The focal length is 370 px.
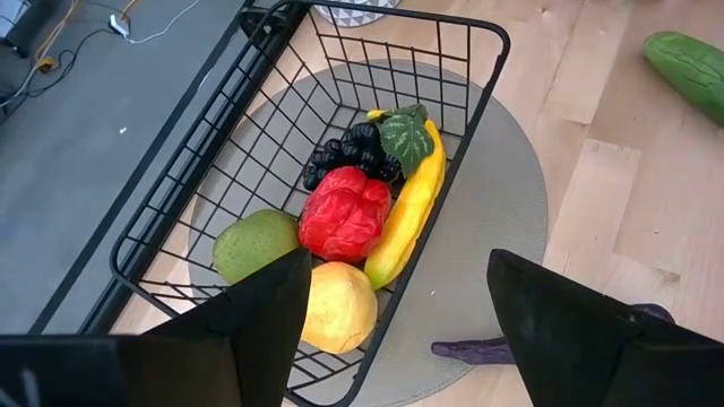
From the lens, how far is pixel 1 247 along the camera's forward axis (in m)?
1.69

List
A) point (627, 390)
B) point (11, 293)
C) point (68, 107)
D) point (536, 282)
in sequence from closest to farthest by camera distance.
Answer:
1. point (627, 390)
2. point (536, 282)
3. point (11, 293)
4. point (68, 107)

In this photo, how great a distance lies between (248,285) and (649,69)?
0.47 metres

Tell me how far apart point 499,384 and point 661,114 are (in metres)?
0.30

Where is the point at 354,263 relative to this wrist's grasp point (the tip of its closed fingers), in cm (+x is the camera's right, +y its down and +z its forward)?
(-1.9, 2.9, 19.8)

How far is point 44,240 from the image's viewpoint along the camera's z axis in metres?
1.64

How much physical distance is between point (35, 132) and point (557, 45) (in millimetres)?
2482

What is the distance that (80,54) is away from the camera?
2.10 m

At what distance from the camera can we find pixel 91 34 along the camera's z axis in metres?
2.13

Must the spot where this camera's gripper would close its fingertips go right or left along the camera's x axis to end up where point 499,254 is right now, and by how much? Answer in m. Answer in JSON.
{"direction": "right", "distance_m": 0.027}

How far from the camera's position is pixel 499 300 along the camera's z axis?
0.10 metres

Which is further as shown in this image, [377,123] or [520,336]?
[377,123]

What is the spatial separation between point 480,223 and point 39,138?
7.909ft

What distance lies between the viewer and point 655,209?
31.7 centimetres

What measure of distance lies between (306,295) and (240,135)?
1.324 feet

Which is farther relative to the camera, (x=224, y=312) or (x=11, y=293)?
(x=11, y=293)

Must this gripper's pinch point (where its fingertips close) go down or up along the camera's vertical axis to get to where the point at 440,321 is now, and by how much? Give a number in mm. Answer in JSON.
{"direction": "down", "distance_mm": 81}

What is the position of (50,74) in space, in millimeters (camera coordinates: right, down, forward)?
(-1808, -764, 2080)

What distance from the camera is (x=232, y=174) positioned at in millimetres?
446

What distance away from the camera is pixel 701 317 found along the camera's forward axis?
275mm

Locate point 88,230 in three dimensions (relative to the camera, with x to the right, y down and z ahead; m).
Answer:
(-1.209, 0.101, 1.585)

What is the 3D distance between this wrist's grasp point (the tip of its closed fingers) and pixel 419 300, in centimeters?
23.5

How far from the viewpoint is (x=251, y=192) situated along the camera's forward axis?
0.39m

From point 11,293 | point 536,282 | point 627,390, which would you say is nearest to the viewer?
point 627,390

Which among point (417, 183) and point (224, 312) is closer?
point (224, 312)

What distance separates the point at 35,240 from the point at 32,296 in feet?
0.89

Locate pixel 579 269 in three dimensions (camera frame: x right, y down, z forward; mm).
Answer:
(184, 54, 311)
